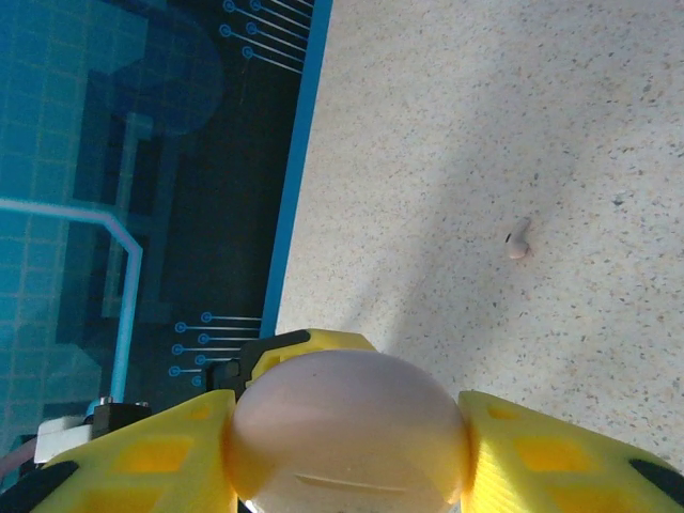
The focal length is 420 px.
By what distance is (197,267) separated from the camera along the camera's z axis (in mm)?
670

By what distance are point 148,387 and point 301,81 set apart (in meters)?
0.562

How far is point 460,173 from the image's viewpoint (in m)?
0.385

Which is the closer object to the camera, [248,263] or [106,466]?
[106,466]

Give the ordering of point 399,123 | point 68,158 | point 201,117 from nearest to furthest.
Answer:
point 399,123 → point 68,158 → point 201,117

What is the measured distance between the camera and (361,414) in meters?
0.071

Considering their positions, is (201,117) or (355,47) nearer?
(355,47)

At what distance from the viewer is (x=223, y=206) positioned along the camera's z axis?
26.70 inches

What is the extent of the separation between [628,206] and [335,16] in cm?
51.8

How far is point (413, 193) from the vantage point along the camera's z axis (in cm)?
43.5

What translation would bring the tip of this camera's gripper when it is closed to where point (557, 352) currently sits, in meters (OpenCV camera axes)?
(0.150, 0.030, 0.200)

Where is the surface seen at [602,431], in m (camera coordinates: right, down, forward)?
(0.165, 0.109, 0.264)

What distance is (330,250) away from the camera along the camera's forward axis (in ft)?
1.829

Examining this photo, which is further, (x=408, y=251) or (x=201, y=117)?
(x=201, y=117)

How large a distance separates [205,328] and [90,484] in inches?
26.33

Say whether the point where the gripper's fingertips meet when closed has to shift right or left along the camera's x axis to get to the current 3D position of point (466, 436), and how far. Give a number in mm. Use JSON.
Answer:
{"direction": "right", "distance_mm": 22}

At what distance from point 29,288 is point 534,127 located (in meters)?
0.631

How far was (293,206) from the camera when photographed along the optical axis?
2.288 ft

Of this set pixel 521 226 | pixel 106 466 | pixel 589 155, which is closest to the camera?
pixel 106 466

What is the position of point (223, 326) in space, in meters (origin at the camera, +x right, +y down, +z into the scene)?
(-0.203, 0.112, 0.710)

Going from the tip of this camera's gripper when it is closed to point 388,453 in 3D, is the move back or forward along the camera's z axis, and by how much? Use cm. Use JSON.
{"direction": "back", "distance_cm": 2.2}

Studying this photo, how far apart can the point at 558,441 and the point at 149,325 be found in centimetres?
67.0

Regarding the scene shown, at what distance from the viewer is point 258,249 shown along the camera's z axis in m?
0.722

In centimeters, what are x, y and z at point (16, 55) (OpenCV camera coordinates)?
(-40.2, -25.3, 51.0)

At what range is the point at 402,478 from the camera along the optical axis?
0.072 m

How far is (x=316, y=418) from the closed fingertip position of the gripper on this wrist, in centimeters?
2.4

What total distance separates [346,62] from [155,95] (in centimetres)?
27.9
